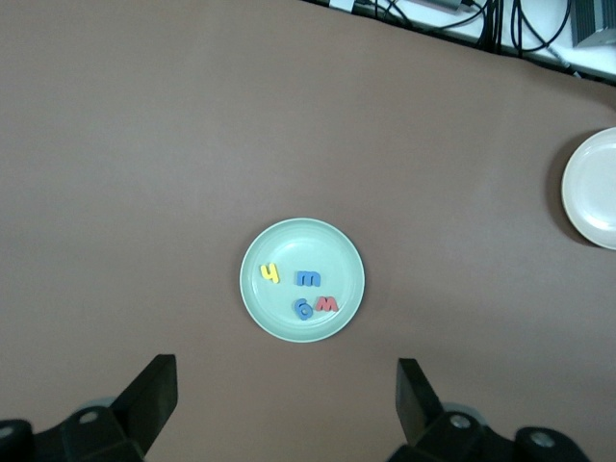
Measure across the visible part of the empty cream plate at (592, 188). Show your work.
Physical size ≈ 16.6 cm
Edges: (588, 138), (588, 240)
Apparent size = 240 − 138 = 102 px
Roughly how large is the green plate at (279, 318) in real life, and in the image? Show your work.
Physical size ≈ 20.0 cm
Edges: (302, 218), (302, 342)
Apparent size = 342 − 218 = 124 px
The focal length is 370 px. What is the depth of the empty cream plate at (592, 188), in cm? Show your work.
Depth = focal length × physical size / apparent size = 370 × 16.6 / 102 = 60.2 cm
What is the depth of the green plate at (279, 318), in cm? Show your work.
Depth = focal length × physical size / apparent size = 370 × 20.0 / 124 = 59.7 cm
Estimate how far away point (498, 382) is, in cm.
62.6
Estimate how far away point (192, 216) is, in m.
0.62
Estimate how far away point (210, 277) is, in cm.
62.3
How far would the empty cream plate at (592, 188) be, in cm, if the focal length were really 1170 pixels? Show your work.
Depth = focal length × physical size / apparent size = 1170 × 16.6 / 102 = 190.4 cm
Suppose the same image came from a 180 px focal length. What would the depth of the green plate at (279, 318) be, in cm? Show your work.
Depth = focal length × physical size / apparent size = 180 × 20.0 / 124 = 29.0 cm
